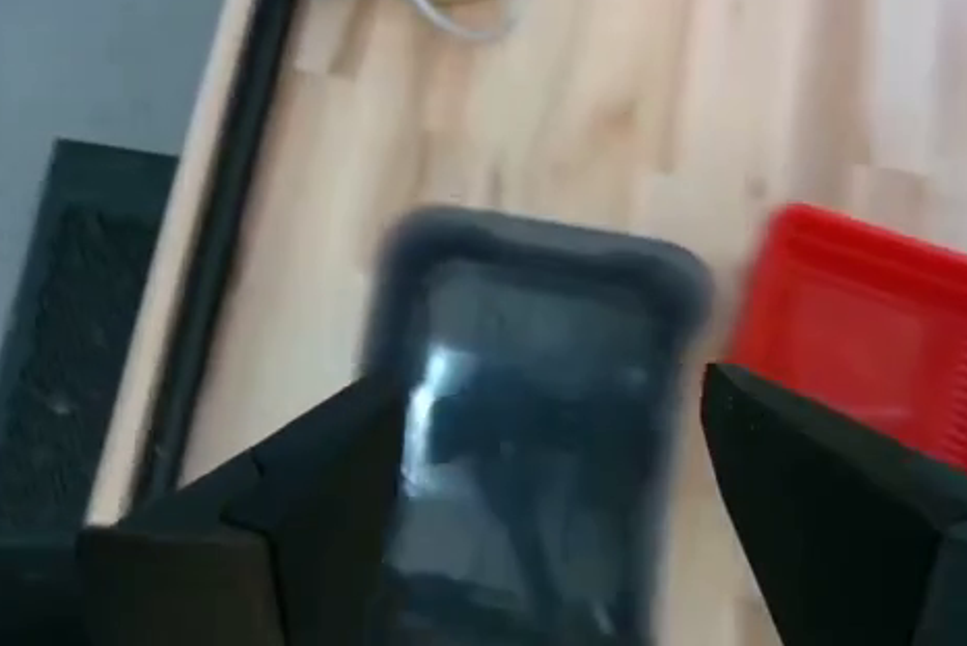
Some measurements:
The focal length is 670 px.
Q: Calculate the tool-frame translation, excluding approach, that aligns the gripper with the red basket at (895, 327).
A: right by 220 mm; down by 99 mm
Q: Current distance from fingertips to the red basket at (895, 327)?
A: about 349 mm
